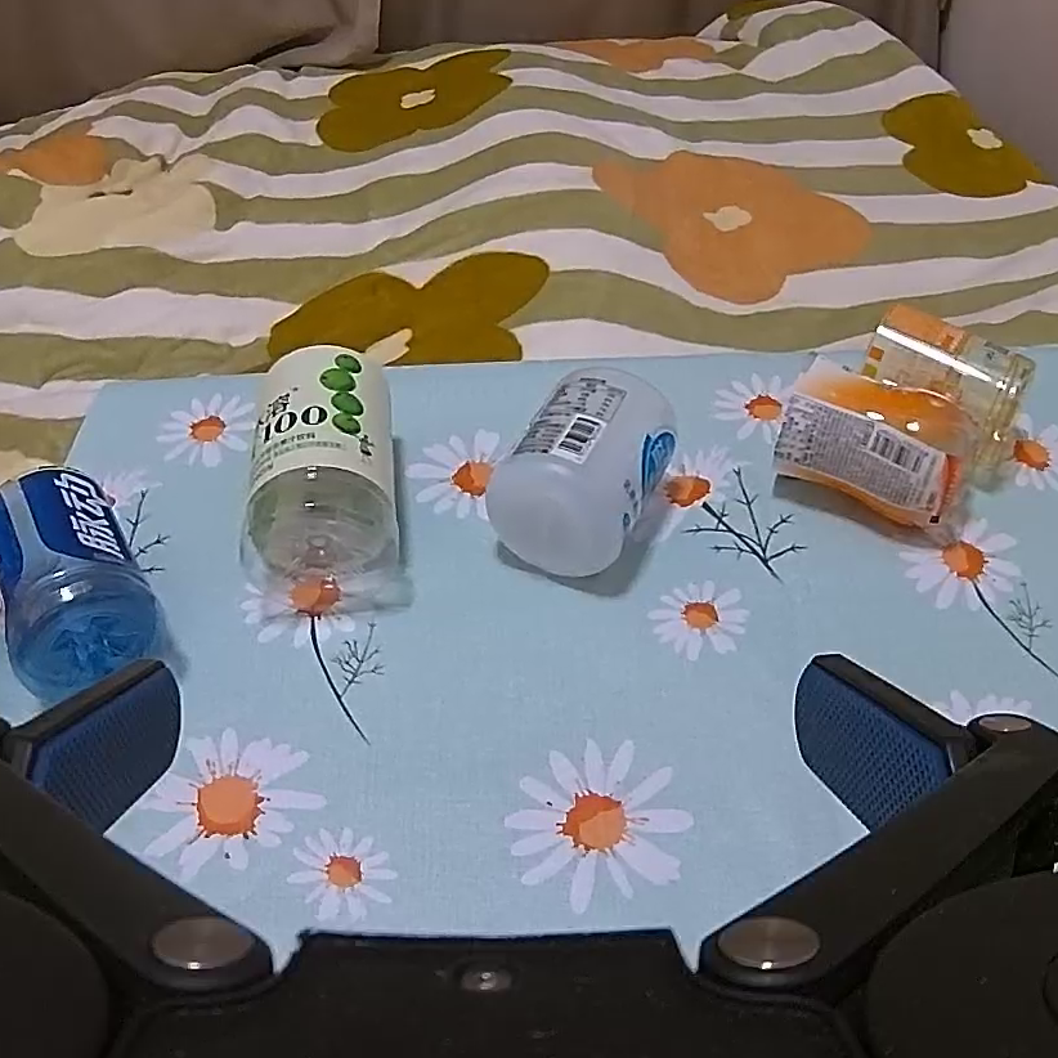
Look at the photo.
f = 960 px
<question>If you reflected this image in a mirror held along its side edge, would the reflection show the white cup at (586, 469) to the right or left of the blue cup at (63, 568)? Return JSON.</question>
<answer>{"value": "left"}</answer>
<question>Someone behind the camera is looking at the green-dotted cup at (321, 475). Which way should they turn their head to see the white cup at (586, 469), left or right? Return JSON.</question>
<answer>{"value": "right"}</answer>
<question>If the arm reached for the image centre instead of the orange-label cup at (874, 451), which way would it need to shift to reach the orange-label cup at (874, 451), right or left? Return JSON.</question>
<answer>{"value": "right"}</answer>
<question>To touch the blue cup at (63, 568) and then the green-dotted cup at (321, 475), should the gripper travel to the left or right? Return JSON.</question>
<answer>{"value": "right"}</answer>
